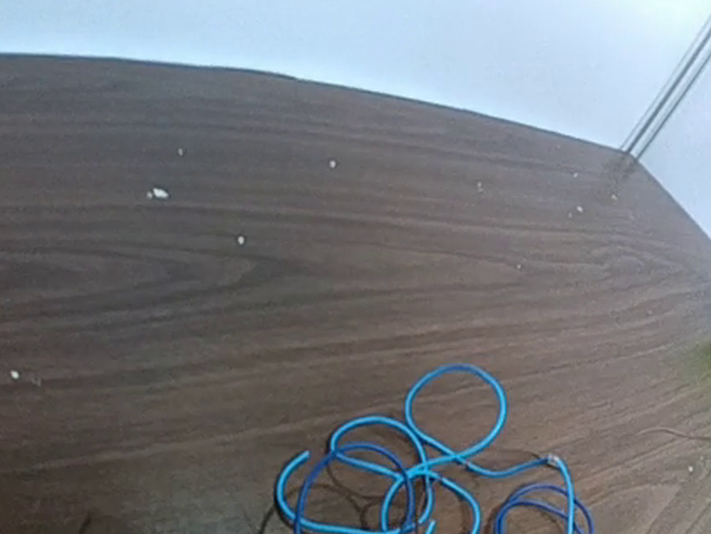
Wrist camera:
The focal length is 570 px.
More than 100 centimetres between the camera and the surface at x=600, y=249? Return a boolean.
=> false
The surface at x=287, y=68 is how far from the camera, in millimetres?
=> 515
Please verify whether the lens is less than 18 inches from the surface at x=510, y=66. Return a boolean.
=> false
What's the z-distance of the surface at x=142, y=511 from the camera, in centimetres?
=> 18.1
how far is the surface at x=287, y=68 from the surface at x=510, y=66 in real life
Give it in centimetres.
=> 27.6
